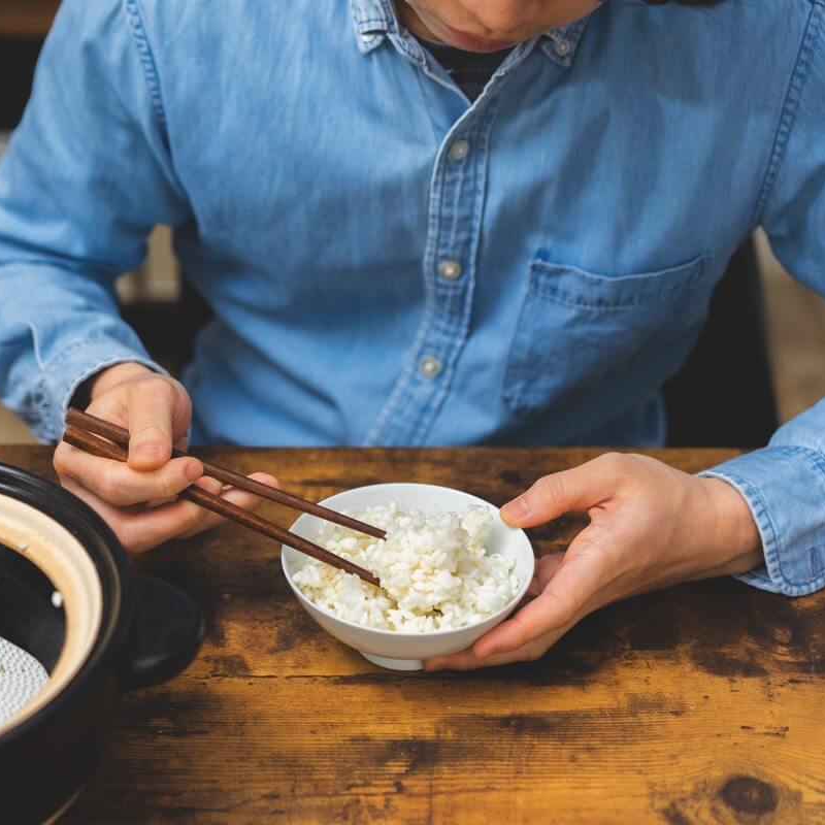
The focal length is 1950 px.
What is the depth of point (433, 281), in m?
1.120
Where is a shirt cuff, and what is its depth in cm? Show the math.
Location: (794, 516)
Edges: (766, 447), (820, 588)
Size in pixels = √((820 − 766)² + (588 − 447)²) = 151 px
True size ≈ 7.7 cm
Distance from the camera = focal length × true size / size in pixels = 1950 × 7.7 / 151 = 99.4 cm
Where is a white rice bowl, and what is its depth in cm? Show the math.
Location: (416, 572)
Edges: (287, 578), (534, 565)
Size in pixels = √((534 − 287)² + (578 − 565)²) = 247 px
True size ≈ 11.6 cm
Distance from the camera = focal length × true size / size in pixels = 1950 × 11.6 / 247 = 91.6 cm
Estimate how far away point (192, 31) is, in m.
1.077
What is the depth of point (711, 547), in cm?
96.8
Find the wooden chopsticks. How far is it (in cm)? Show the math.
Location: (218, 503)
Edges: (66, 429), (381, 585)
Size in pixels = √((381 − 66)² + (585 − 429)²) = 352 px
True size ≈ 16.9 cm
Distance from the camera = focal length × true size / size in pixels = 1950 × 16.9 / 352 = 93.6 cm
